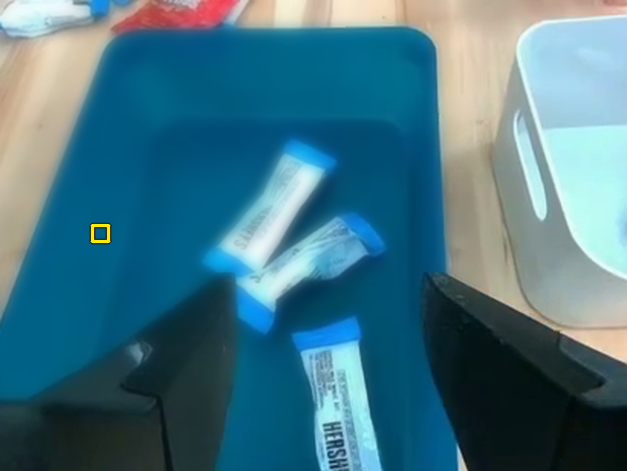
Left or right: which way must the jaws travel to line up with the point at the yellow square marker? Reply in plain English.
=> left
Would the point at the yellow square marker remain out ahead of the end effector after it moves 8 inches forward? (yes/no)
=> no
